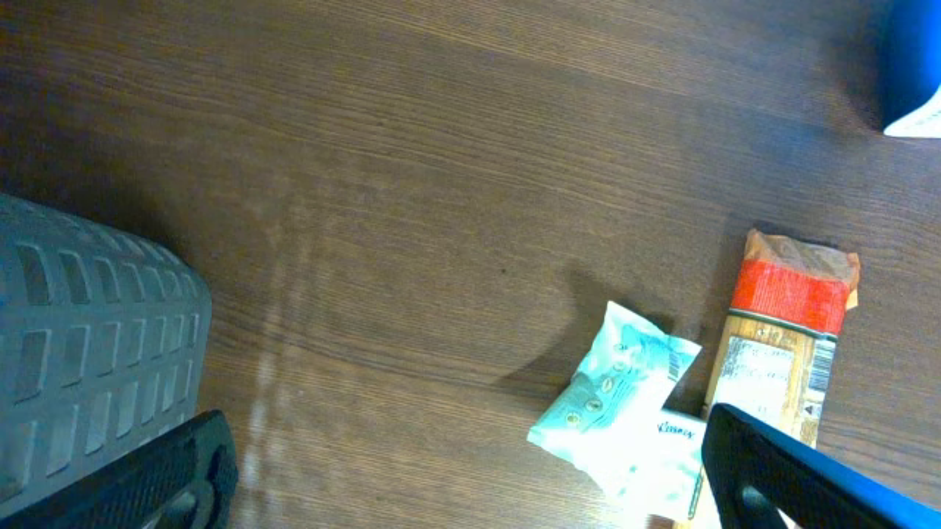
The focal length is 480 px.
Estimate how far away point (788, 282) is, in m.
0.355
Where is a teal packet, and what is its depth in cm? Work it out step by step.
Location: (596, 426)
Endpoints: (578, 467), (655, 325)
Size in the image = √((655 − 578)² + (467 − 325)²) = 162 px
Real size ≈ 11.8 cm
Distance = focal length × real size ÷ size in the image = 480 × 11.8 ÷ 162 = 35.0 cm
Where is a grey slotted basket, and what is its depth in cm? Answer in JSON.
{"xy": [106, 306], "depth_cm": 22.4}
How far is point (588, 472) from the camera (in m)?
0.344
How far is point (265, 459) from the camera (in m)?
0.361
